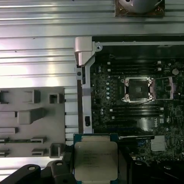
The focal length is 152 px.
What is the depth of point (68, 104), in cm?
46.5
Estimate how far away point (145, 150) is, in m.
0.45
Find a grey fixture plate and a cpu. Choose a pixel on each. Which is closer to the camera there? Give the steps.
Grey fixture plate: at (28, 122), depth ≈ 31.7 cm
Cpu: at (94, 157), depth ≈ 14.3 cm
Compare the depths: 14.3 < 31.7
Closer to the camera: cpu
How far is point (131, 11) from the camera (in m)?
0.47
